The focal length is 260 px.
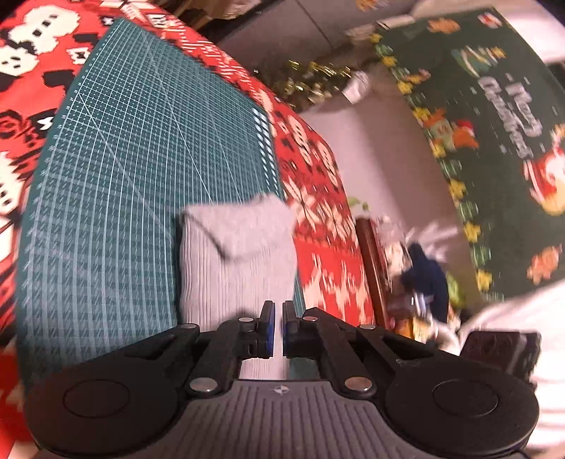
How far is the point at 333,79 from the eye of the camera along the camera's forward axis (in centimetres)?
128.4

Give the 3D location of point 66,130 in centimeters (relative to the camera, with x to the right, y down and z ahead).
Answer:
(-15.2, -8.3, 12.8)

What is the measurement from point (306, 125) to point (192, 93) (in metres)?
0.383

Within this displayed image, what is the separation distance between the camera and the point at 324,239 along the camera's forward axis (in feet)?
1.478

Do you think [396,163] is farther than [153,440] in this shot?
Yes

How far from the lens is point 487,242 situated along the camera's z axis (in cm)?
76.9

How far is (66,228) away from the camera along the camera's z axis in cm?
12.2

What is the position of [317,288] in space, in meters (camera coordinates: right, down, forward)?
(0.053, 0.059, 0.376)

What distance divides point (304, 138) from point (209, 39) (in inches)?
53.39

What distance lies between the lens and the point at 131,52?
0.616 feet

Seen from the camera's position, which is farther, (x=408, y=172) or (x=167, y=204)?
(x=408, y=172)

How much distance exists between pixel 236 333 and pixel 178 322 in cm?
10.4

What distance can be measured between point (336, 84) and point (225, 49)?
2.362ft

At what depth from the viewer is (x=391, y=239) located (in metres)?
0.823

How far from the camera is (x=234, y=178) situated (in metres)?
0.282

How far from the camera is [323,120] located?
144.0 centimetres
